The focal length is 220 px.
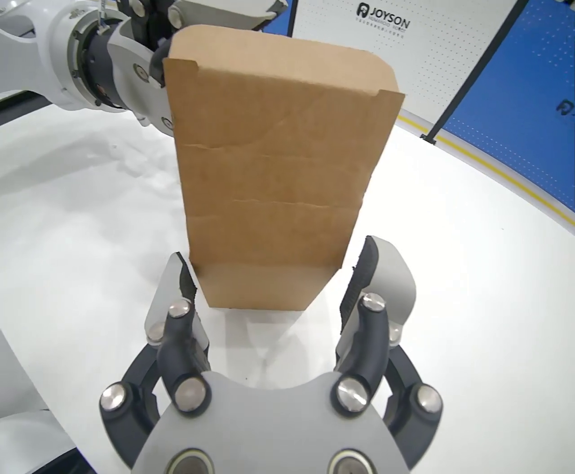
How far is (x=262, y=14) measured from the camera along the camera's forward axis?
8.7cm

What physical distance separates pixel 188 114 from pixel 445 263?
1.001ft

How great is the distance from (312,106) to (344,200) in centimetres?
4.2

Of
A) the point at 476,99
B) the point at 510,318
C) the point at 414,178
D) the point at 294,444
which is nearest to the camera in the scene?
the point at 294,444

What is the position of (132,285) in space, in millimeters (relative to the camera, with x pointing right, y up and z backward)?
(-124, -38, -186)

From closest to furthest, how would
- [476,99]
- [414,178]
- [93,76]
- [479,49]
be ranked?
[93,76], [414,178], [479,49], [476,99]

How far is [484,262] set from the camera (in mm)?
266

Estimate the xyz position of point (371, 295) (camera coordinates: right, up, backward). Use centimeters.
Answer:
(3.5, -2.1, -8.1)

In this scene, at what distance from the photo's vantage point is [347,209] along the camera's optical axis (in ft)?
0.326

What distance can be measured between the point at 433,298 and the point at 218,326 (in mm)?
220

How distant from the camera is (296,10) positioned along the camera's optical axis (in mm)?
1585

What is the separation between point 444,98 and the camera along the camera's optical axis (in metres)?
1.475

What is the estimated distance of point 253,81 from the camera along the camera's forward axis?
0.063 metres

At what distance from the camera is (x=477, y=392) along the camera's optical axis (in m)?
0.181

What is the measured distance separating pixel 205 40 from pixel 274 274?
0.116 m

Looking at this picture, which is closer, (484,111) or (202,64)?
(202,64)

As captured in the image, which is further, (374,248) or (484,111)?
(484,111)

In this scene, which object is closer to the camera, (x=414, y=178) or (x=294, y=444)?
(x=294, y=444)

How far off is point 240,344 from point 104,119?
359 mm

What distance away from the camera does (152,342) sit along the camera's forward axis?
0.082 meters

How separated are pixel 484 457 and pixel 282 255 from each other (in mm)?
236

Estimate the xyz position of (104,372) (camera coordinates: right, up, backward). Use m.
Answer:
(-0.122, -0.092, -0.151)

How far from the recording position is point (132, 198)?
0.764 feet
